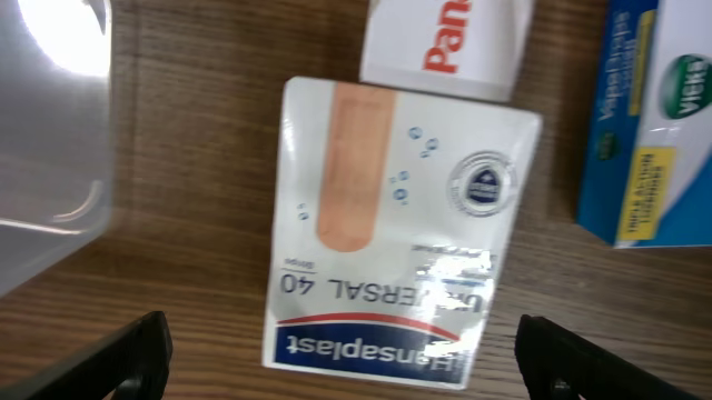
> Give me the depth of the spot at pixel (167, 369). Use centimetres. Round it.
around 9 centimetres
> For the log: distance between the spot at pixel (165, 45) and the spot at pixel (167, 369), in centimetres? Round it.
around 12 centimetres
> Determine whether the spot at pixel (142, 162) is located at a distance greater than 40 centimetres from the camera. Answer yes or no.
no
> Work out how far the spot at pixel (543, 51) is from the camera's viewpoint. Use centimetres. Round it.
around 14 centimetres
